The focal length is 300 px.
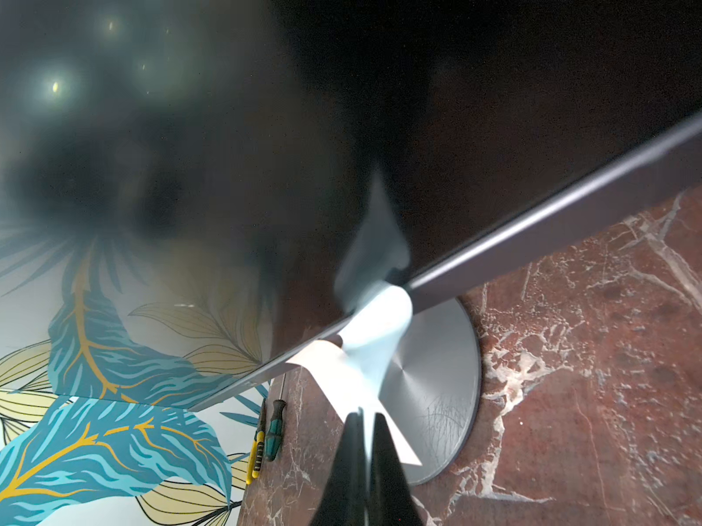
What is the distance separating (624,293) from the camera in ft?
0.630

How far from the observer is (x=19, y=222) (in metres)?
0.081

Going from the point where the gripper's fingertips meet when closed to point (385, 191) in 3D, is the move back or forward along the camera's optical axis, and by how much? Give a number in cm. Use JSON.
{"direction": "back", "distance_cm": 3.2}

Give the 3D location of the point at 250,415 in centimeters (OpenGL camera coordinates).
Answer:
(-25.7, -36.7, -78.0)

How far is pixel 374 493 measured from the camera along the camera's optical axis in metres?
0.067

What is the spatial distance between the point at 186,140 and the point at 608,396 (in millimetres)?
254

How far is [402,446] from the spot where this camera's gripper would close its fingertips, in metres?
0.245

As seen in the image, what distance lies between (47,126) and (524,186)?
92mm

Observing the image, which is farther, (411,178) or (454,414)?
(454,414)

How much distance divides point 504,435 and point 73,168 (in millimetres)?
285

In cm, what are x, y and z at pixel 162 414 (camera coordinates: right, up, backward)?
(-42.1, -31.8, -68.7)

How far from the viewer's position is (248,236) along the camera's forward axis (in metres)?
0.080

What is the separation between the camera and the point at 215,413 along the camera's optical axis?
2.437 feet

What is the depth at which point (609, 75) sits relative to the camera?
41 millimetres

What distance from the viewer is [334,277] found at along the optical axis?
95 mm

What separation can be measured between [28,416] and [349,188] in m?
0.842

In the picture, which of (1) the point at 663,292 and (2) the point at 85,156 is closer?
(2) the point at 85,156

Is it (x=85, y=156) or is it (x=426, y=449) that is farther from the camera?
(x=426, y=449)

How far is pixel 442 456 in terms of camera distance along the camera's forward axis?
0.844ft

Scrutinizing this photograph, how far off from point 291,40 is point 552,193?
0.186ft

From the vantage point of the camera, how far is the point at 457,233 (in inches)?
2.88

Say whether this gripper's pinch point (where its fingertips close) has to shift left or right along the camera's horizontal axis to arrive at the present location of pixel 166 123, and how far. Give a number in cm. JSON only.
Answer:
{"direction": "left", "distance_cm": 3.8}

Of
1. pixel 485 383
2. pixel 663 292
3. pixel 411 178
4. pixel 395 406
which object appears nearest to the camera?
pixel 411 178

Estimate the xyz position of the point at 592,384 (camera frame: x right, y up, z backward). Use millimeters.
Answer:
(163, -76, -191)

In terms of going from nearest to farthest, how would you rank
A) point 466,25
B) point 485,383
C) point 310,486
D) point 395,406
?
point 466,25, point 485,383, point 395,406, point 310,486

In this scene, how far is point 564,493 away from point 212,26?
0.273 m

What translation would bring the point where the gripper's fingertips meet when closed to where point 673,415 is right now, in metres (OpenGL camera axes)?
(0.174, -0.030, -0.060)
